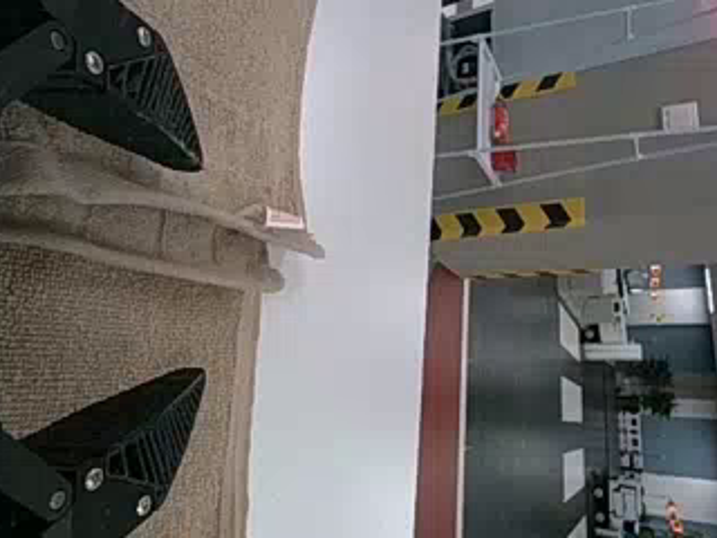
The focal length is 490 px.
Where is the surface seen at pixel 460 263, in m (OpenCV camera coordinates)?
(0.552, -0.031, 2.603)

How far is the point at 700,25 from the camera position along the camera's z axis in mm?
1831

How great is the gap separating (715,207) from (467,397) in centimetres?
184.0

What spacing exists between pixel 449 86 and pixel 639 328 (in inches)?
455.56

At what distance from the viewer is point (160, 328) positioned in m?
0.212

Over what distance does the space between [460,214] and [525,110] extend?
1.833 feet

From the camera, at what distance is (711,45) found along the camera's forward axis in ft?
5.980

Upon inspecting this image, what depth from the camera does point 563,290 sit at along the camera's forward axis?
6.525 meters

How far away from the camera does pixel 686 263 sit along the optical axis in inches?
90.69

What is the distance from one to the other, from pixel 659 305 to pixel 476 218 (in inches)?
448.72

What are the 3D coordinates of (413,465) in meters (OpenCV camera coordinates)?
(0.047, 0.167, 0.411)

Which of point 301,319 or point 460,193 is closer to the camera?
point 301,319

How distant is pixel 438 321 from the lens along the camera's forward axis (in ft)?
8.923

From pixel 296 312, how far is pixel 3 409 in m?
0.158

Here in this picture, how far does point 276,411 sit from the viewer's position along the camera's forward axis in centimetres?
27.3

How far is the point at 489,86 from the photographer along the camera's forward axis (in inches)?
78.93

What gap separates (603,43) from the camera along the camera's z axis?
202.8 cm

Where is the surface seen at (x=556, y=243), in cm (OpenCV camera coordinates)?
(91.9, -12.0, 220.1)

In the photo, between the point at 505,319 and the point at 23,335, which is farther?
the point at 505,319

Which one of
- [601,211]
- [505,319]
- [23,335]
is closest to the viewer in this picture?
[23,335]

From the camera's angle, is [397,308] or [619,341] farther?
[619,341]

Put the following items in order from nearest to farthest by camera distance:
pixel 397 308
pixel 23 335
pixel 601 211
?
pixel 23 335 → pixel 397 308 → pixel 601 211

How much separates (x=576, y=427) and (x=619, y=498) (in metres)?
2.146
